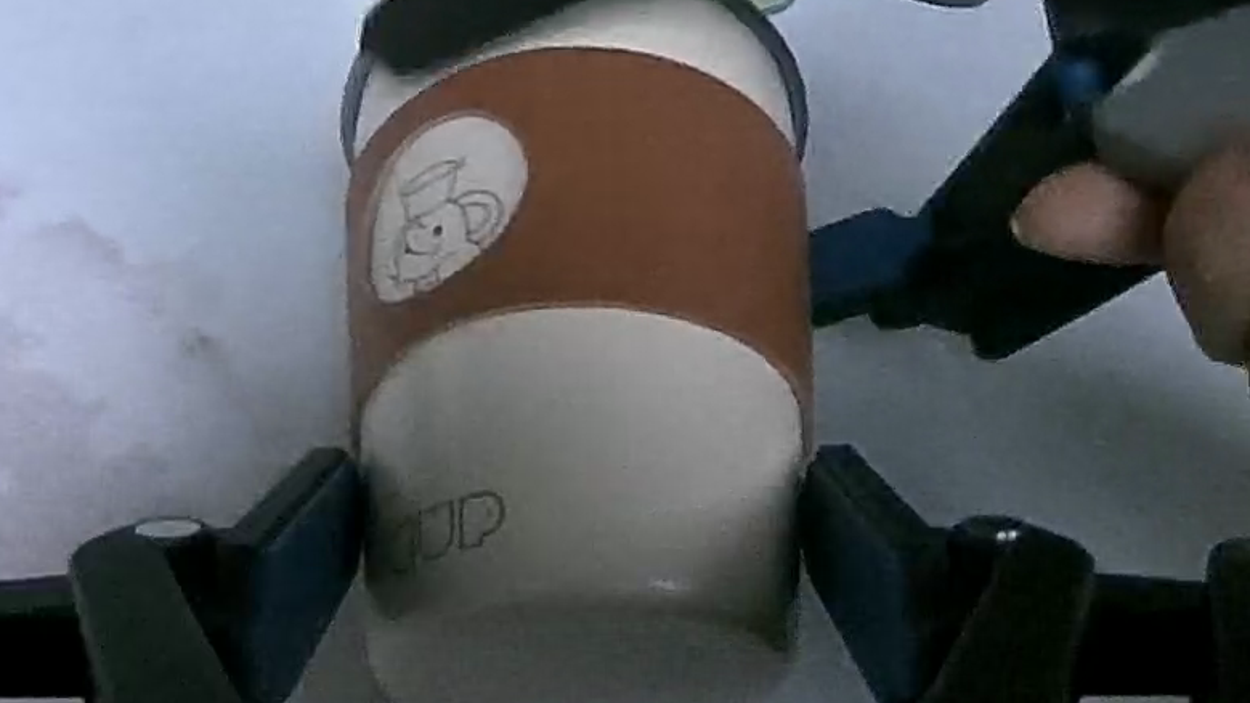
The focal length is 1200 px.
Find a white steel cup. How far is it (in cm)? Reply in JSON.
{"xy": [572, 217], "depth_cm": 13.7}
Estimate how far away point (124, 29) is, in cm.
30.3
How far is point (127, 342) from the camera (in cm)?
21.2
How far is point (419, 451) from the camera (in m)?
0.129
